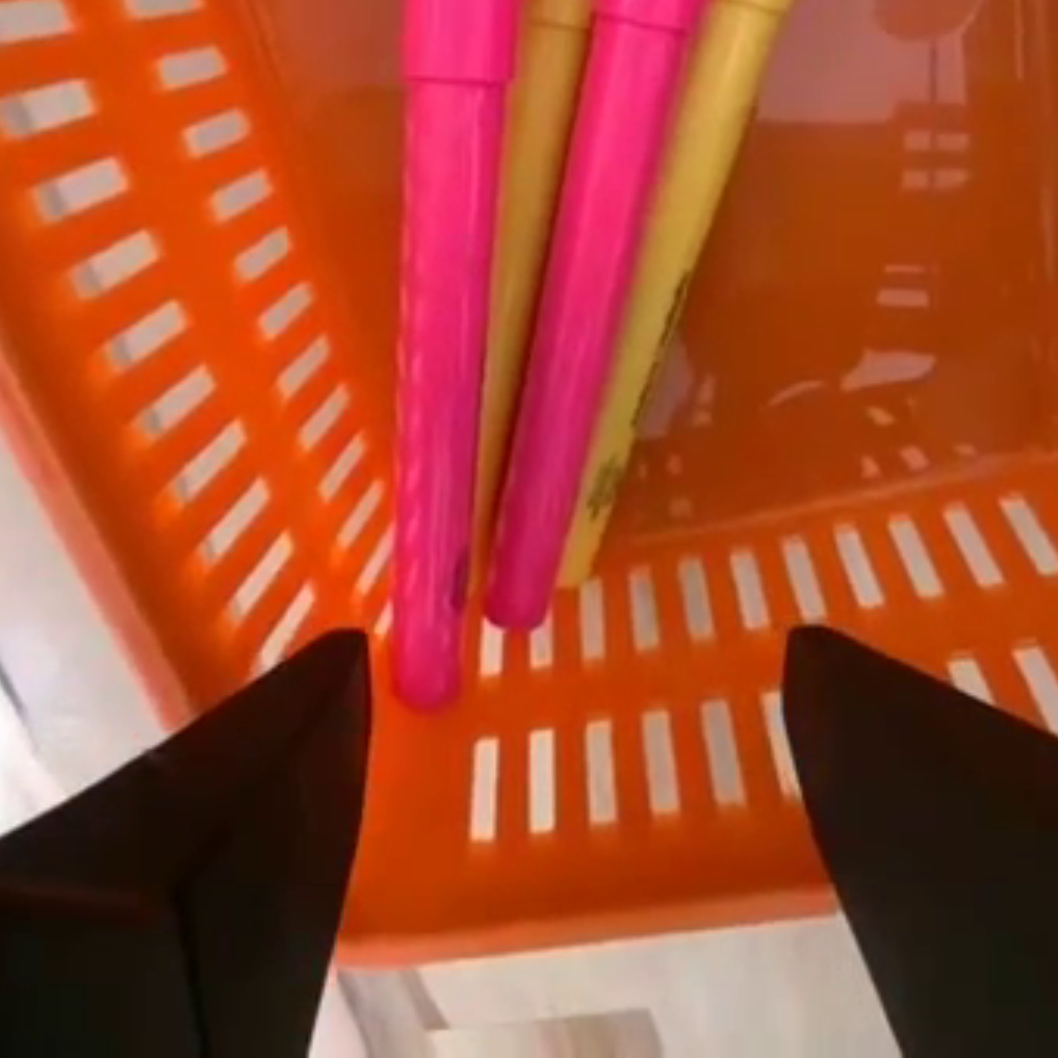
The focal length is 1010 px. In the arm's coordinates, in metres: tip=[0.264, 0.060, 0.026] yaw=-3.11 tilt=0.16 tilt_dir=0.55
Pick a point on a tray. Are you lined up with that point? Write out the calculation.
Tray: pixel (113, 372)
Spot straight below the gripper: (605, 521)
Offset right in the image ≈ -0.042 m
Offset up in the image ≈ 0.037 m
Image right, in the arm's axes = (cos(yaw), sin(yaw)) = (cos(-3.11), sin(-3.11)) = (-1.000, -0.032)
Image up, in the arm's axes = (-sin(yaw), cos(yaw)) = (0.032, -1.000)
Move = offset right × image right + offset up × image up = -0.042 × (-1.000, -0.032) + 0.037 × (0.032, -1.000) = (0.043, -0.036) m
Target = tip + move = (0.264, 0.060) + (0.043, -0.036) = (0.307, 0.024) m
Distance to move = √(0.043² + (-0.036)²) = 0.056 m
Lined up (within 0.02 m)? 0.056 ≥ 0.02, so no
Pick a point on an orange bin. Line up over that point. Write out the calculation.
Orange bin: pixel (207, 404)
Spot straight below the gripper: (605, 521)
Offset right in the image ≈ -0.039 m
Offset up in the image ≈ 0.030 m
Image right, in the arm's axes = (cos(yaw), sin(yaw)) = (cos(-3.11), sin(-3.11)) = (-1.000, -0.032)
Image up, in the arm's axes = (-sin(yaw), cos(yaw)) = (0.032, -1.000)
Move = offset right × image right + offset up × image up = -0.039 × (-1.000, -0.032) + 0.030 × (0.032, -1.000) = (0.040, -0.029) m
Target = tip + move = (0.264, 0.060) + (0.040, -0.029) = (0.304, 0.031) m
Distance to move = √(0.040² + (-0.029)²) = 0.049 m
Lined up to begin with (within 0.02 m)? 0.049 ≥ 0.02, so no
